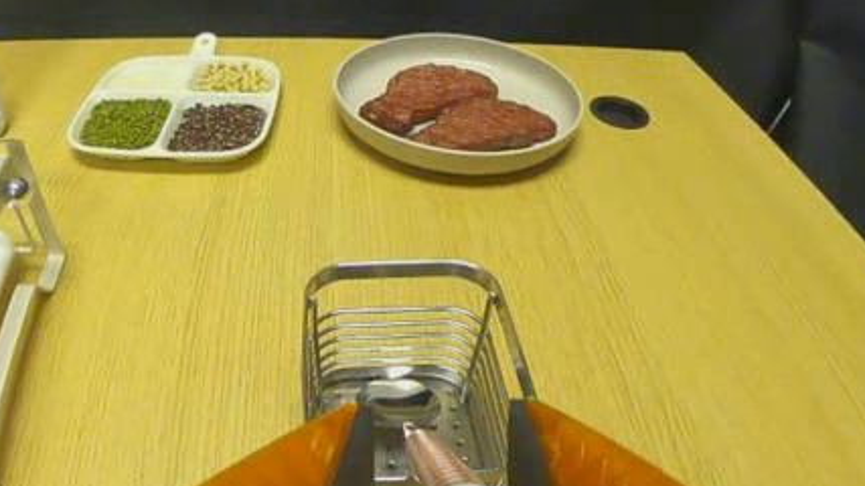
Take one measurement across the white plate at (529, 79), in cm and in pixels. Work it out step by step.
Actual size ≈ 19.0 cm
Opposite edges: (334, 83), (578, 124)
Size in pixels = √((578 - 334)² + (124 - 83)²) = 247 px
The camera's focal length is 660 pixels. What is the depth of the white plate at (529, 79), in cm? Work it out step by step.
Distance from the camera = focal length × actual size / size in pixels = 660 × 19.0 / 247 = 50.8 cm
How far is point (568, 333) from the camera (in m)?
0.327
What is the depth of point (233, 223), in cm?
37.4
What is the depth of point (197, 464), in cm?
23.4
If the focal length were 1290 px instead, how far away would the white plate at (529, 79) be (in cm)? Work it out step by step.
Distance from the camera = focal length × actual size / size in pixels = 1290 × 19.0 / 247 = 99.2 cm
